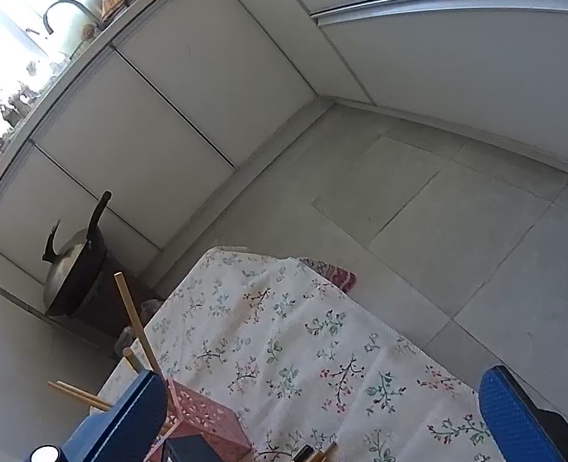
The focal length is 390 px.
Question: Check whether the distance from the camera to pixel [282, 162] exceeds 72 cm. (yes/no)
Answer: yes

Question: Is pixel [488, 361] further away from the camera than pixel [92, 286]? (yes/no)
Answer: no

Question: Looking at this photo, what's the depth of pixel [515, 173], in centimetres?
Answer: 70.7 cm or so.

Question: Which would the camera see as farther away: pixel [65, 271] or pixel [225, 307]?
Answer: Pixel [65, 271] is farther.

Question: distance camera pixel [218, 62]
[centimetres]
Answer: It's roughly 122.8 cm from the lens.

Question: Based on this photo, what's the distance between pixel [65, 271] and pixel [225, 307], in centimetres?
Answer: Around 71.0 cm.

